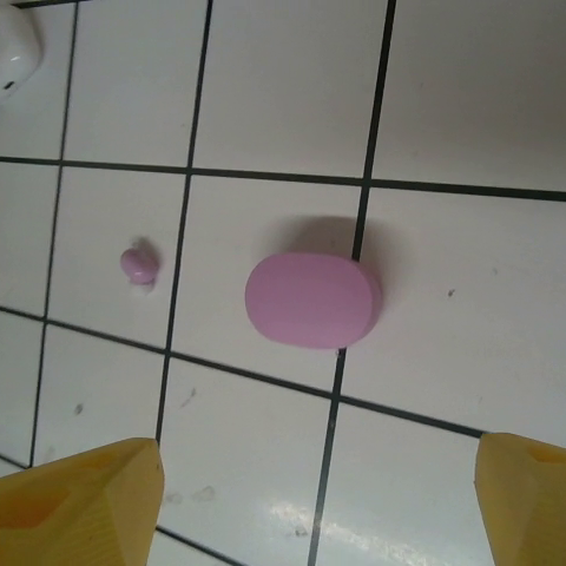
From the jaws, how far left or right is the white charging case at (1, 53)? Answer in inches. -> Left 7.5in.
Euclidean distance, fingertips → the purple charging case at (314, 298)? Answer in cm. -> 10.7cm.
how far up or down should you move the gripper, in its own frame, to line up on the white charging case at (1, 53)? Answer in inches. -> Up 2.9in.
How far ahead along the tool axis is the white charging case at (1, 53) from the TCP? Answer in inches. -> 9.9in.
